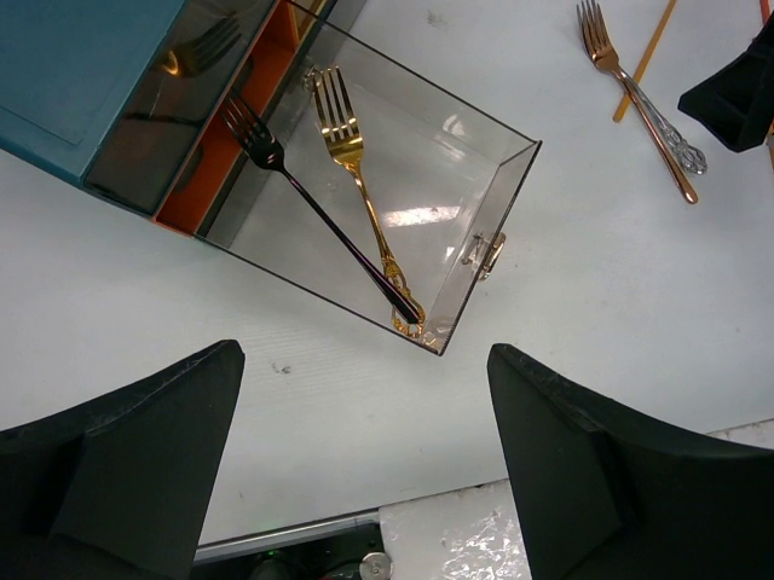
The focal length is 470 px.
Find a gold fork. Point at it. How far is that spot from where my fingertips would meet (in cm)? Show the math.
Where the fingertips would meet: at (364, 351), depth ≈ 14.9 cm
Gold fork: at (340, 123), depth ≈ 33.6 cm
Forward = object depth − fingertip depth = 33.6 − 14.9 = 18.7 cm
Right of the fingertips ≈ -2.4 cm
Down from the fingertips ≈ -14.1 cm
Total distance = √(forward² + right² + down²) = √(18.7² + (-2.4)² + (-14.1)²) = 23.5 cm
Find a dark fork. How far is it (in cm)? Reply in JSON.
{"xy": [250, 132], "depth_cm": 33.7}
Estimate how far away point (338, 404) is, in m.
0.43
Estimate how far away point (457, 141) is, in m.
0.45
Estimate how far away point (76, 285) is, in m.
0.41
